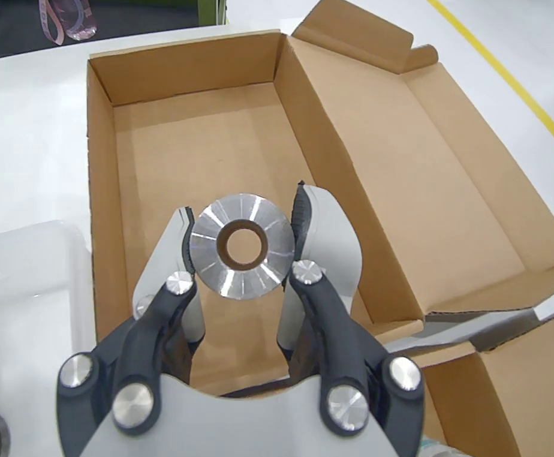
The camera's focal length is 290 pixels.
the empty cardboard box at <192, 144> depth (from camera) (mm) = 310
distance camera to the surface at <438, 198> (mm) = 286
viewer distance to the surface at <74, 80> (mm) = 332
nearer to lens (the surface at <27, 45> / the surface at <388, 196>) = surface at <388, 196>
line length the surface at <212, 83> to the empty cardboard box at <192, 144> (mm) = 88
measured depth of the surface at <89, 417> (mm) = 60
